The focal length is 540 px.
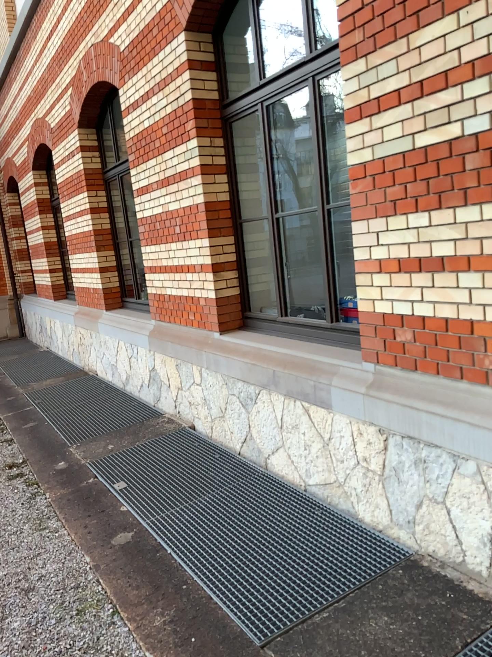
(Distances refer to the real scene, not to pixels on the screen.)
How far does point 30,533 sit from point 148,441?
143 cm

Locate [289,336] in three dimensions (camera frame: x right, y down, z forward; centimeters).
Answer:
(32, 11, 395)

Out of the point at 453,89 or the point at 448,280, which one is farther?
the point at 448,280

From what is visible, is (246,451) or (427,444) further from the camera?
(246,451)

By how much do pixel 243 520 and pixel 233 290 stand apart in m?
1.92

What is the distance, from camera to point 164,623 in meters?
2.42

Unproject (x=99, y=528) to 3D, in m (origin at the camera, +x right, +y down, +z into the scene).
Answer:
(-0.89, 1.27, 3.33)

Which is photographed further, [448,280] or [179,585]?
[179,585]

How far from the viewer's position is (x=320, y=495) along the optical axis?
3.36 meters

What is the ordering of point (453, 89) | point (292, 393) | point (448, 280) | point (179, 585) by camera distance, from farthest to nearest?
point (292, 393), point (179, 585), point (448, 280), point (453, 89)

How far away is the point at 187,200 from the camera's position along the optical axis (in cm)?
461

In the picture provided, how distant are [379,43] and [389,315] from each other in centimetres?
130

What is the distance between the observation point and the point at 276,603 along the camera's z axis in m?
2.44

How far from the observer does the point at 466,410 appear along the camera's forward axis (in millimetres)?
2428

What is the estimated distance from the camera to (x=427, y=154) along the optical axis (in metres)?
2.40

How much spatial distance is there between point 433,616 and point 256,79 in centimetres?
344

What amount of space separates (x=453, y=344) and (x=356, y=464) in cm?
98

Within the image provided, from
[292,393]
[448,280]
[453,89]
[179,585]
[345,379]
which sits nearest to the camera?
[453,89]

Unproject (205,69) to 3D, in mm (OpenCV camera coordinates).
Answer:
(-314, -1981, 4281)

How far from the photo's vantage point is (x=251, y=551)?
2.87m

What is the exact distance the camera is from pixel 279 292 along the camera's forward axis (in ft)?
15.2

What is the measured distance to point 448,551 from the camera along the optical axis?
8.38 ft

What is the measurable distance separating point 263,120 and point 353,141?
6.10 feet
